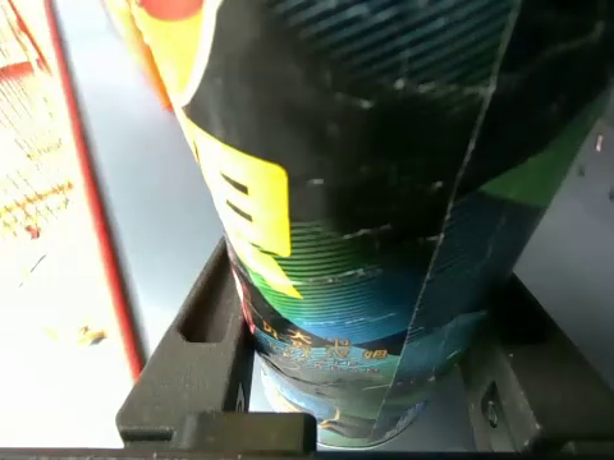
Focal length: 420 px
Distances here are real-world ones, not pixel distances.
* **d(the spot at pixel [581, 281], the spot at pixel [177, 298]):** 258 millimetres.
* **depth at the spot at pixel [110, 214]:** 315 millimetres.
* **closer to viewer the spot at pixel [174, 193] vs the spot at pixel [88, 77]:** The spot at pixel [174, 193].
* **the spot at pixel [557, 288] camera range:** 256 millimetres.
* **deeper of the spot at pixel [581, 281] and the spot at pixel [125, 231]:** The spot at pixel [125, 231].
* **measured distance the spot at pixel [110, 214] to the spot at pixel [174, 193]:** 48 millimetres.
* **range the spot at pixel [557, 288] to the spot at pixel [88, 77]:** 463 millimetres.
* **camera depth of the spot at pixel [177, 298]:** 266 millimetres.
